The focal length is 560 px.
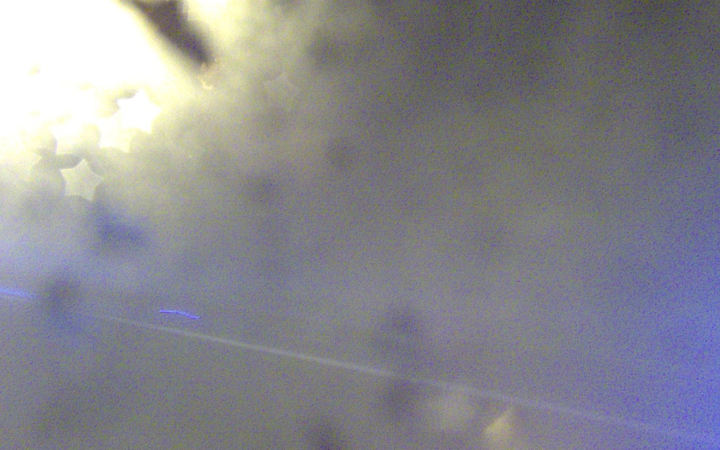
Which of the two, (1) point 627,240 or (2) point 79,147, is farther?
(2) point 79,147

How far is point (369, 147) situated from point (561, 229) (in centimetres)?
268

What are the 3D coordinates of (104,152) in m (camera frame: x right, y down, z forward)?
(-5.55, -1.53, 11.60)

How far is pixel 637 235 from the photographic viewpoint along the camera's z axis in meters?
5.79

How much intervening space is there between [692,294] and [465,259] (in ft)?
7.43

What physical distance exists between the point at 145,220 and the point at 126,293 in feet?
4.74

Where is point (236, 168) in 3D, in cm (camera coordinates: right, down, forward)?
(-208, -92, 916)

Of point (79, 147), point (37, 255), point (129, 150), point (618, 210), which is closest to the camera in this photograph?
point (618, 210)

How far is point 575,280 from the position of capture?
605 centimetres

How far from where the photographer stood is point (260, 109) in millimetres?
8773

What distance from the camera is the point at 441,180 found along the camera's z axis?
7.04 m

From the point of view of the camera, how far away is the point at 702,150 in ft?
17.9

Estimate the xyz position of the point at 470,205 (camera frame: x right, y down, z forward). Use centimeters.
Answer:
(130, -23, 682)

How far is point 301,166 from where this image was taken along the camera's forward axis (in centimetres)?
838

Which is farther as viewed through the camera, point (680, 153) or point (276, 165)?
point (276, 165)

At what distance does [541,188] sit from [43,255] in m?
12.2

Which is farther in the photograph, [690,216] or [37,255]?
[37,255]

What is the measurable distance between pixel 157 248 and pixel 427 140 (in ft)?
19.8

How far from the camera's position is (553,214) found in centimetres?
624

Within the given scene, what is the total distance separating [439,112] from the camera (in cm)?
699

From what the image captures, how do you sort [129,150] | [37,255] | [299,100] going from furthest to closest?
[37,255]
[129,150]
[299,100]

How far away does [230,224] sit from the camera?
9.31 meters

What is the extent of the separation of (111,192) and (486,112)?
27.8 ft
